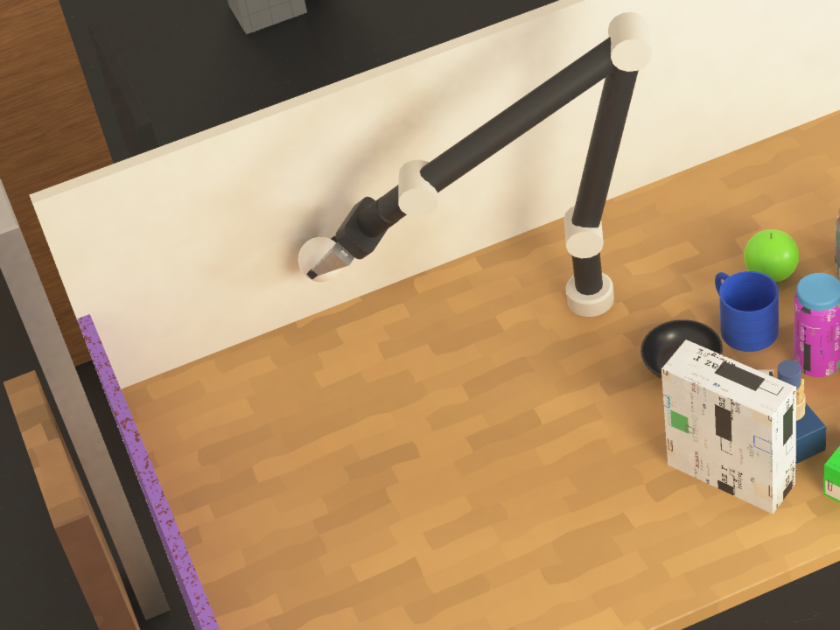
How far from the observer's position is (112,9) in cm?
508.1

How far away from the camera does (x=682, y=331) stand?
280.7cm

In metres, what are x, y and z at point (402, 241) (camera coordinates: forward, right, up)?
(2.934, -0.027, 0.112)

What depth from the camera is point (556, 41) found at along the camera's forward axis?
9.163 ft

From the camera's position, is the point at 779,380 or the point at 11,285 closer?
the point at 779,380

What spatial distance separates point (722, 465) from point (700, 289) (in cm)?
39.0

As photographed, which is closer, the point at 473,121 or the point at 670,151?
the point at 473,121

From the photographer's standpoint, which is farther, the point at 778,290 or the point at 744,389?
the point at 778,290

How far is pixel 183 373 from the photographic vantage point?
9.552 ft

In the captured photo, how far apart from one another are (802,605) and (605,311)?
93.0 centimetres

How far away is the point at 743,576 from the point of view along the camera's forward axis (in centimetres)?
251.9

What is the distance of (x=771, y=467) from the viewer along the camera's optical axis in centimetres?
251.2

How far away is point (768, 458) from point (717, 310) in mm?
400

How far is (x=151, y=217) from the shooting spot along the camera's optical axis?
2.714m

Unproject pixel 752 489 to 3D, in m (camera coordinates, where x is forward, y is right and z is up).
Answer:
(2.572, 0.445, -0.234)

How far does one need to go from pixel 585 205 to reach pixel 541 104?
22.2 cm

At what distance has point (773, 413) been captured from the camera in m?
2.442
